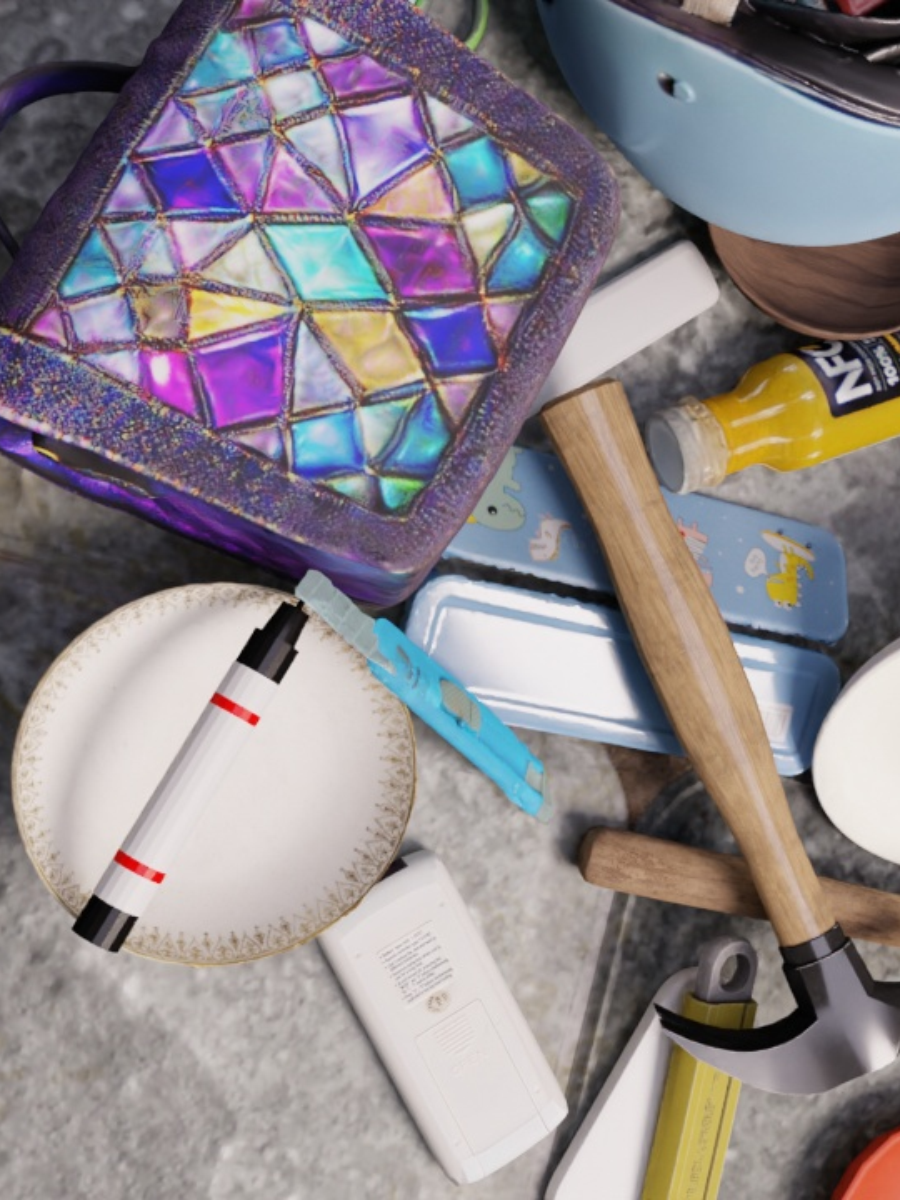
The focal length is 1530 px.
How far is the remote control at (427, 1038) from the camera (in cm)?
64.6
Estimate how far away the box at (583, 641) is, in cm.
67.6
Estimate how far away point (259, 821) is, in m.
0.560
